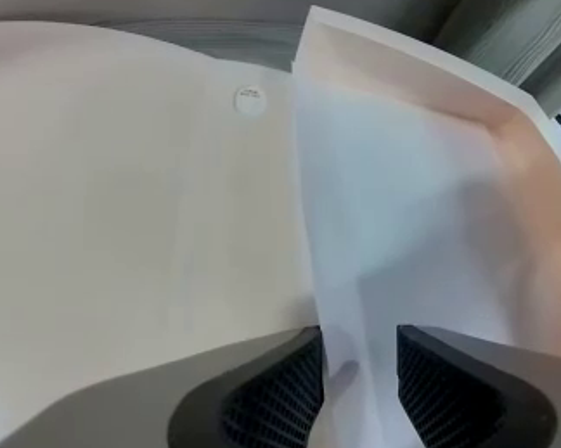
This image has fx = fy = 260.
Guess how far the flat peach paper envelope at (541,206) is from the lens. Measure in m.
~0.132 metres
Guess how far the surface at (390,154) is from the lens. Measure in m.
~0.148 metres
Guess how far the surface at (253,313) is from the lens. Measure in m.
~0.122 metres
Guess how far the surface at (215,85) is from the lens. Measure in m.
~0.161 metres
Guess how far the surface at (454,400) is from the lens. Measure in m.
~0.058 metres
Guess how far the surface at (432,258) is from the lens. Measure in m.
~0.123 metres
